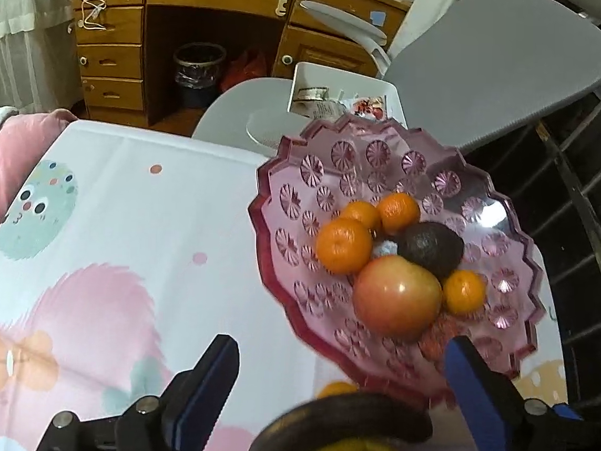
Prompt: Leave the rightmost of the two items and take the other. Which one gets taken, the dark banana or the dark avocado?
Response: the dark banana

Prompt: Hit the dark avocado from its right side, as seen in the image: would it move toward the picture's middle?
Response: yes

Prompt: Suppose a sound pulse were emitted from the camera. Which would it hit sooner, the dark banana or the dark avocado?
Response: the dark banana

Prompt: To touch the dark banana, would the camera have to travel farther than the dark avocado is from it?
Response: no

